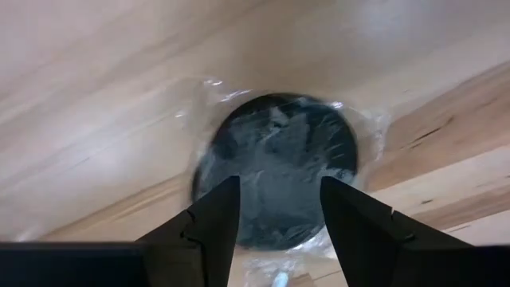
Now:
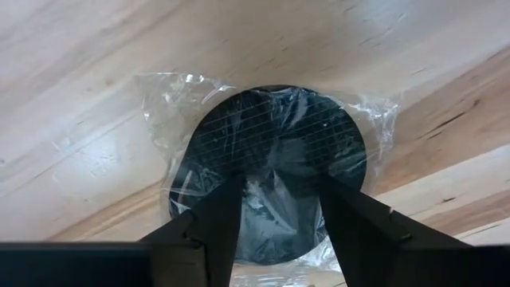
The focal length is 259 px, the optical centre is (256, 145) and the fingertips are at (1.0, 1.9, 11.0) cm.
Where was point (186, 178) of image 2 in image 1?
[205, 170]
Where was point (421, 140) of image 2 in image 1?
[404, 149]
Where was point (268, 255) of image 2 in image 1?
[269, 242]
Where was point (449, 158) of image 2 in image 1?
[427, 165]
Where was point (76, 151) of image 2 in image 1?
[113, 146]
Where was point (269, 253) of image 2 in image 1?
[270, 241]
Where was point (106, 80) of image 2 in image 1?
[147, 86]
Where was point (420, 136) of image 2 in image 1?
[403, 146]
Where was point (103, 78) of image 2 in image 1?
[145, 84]
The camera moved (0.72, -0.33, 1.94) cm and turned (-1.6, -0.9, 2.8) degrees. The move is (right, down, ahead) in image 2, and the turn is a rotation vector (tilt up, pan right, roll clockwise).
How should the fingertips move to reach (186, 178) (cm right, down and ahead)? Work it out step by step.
Match in image 1: (205, 170)
Lens distortion: small
Without the rotation = (205, 170) rotated by (1.6, 0.9, -2.8) degrees = (210, 165)
Shift in x = 210 − 186 = 24 px
Pixels from centre = 210 − 256 = -46 px
Depth = (focal length × move right − pixels from centre × move ahead) / shift = (259 × 0.72 − (-46) × 1.94) / 24 = (186.48 − (-89.24)) / 24 = 275.72 / 24 = 11.5 cm
Right of the camera = (x − centre x) × depth / focal length = (186 − 256) × 11.5 / 259 = -3.1 cm
Down from the camera = (y − centre y) × depth / focal length = (178 − 145) × 11.5 / 259 = 1.5 cm
Offset = (right, down, depth) − fingertips = (-3.1, 1.5, 11.5) − (1.0, 1.9, 11.0) = (-4.1, -0.4, 0.5) cm
Would the fingertips close on that exact spot? maybe
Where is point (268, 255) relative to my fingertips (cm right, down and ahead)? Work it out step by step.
Match in image 1: (269, 242)
Lens distortion: small
Without the rotation = (269, 242) rotated by (1.6, 0.9, -2.8) degrees = (277, 233)
Shift in y = 233 − 255 = -22 px
Pixels from centre = 233 − 145 = 88 px
Depth = (focal length × move down − pixels from centre × move ahead) / shift = (259 × (-0.33) − 88 × 1.94) / (-22) = (-85.47 − 170.72) / (-22) = -256.19 / (-22) = 11.6 cm
Right of the camera = (x − centre x) × depth / focal length = (268 − 256) × 11.6 / 259 = 0.5 cm
Down from the camera = (y − centre y) × depth / focal length = (255 − 145) × 11.6 / 259 = 4.9 cm
Offset = (right, down, depth) − fingertips = (0.5, 4.9, 11.6) − (1.0, 1.9, 11.0) = (-0.5, 3.0, 0.6) cm
Would the fingertips close on that exact spot? no
